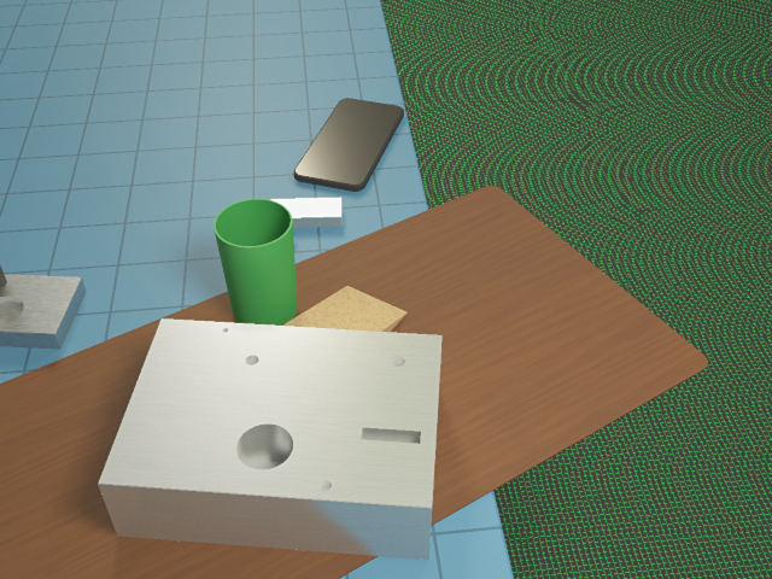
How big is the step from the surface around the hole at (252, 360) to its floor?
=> 0.6 cm.
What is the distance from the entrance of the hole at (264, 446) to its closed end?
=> 4.1 cm.
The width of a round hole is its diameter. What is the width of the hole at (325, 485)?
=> 0.7 cm.
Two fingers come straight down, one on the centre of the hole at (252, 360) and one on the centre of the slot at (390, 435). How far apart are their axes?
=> 11.5 cm.
